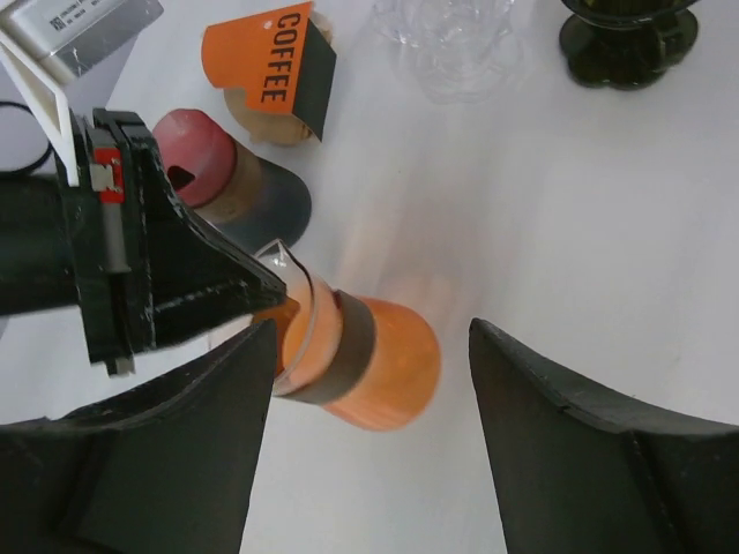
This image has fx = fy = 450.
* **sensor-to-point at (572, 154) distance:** 35.5 cm
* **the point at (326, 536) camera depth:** 35.1 cm
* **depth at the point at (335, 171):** 43.2 cm
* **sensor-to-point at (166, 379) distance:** 9.6 cm
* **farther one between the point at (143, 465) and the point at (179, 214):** the point at (179, 214)
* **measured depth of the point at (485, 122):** 38.8 cm
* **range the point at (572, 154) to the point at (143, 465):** 36.9 cm
